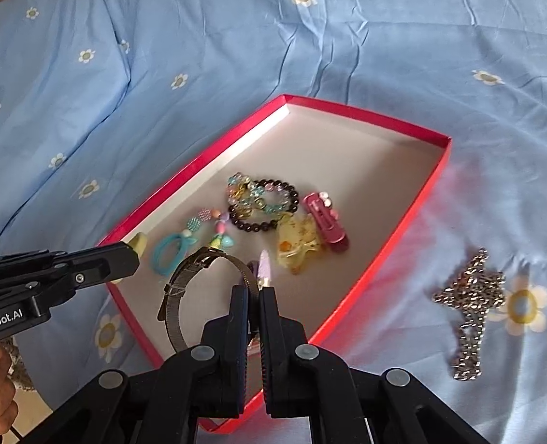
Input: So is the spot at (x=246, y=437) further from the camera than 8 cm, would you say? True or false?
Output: true
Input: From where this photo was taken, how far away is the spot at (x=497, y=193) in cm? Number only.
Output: 20
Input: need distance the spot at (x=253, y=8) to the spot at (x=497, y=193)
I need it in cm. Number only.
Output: 51
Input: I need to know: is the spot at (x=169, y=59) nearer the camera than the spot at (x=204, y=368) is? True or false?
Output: false
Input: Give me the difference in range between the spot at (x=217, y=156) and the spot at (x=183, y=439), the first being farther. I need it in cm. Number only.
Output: 27
